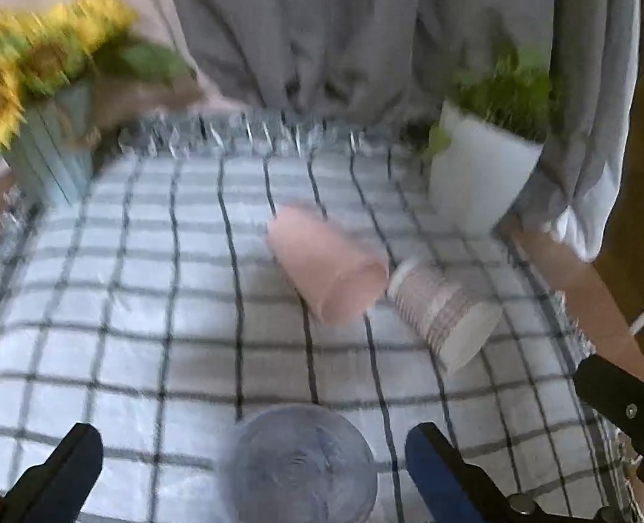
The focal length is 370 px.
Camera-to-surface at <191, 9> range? around 0.435 metres
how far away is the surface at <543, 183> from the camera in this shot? around 0.514 metres
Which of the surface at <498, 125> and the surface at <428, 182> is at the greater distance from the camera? the surface at <428, 182>
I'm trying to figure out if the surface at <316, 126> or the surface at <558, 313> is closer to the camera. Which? the surface at <558, 313>
